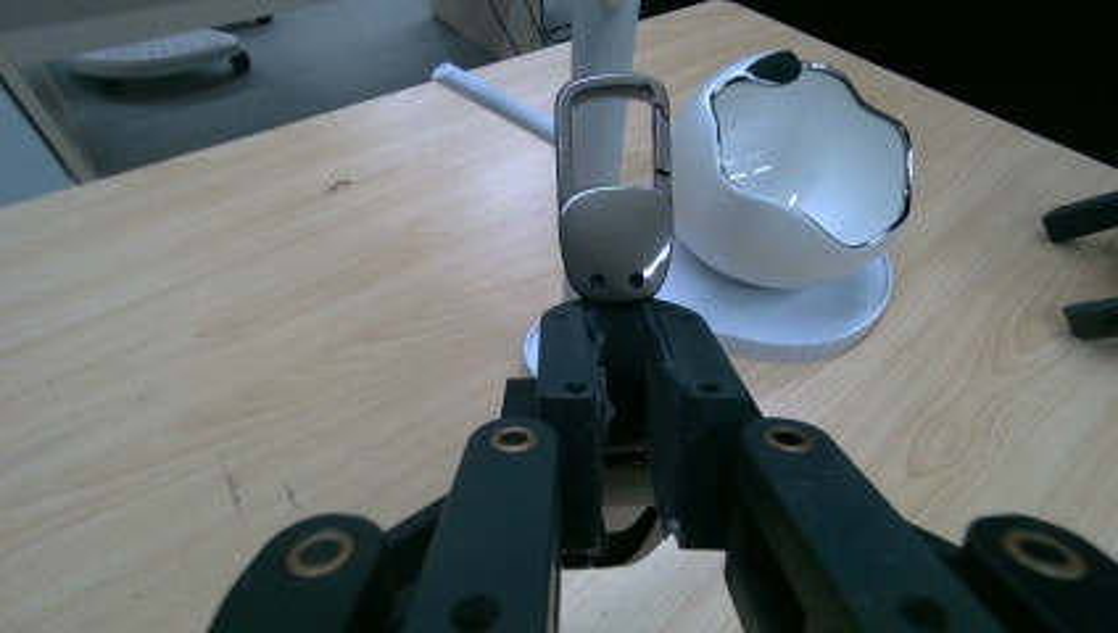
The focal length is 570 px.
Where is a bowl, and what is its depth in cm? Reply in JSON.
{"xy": [794, 156], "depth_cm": 35.8}
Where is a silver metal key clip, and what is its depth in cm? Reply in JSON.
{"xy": [615, 217], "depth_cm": 11.3}
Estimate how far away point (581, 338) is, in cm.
9.6
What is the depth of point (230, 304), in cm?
32.7
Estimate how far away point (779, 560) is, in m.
0.061
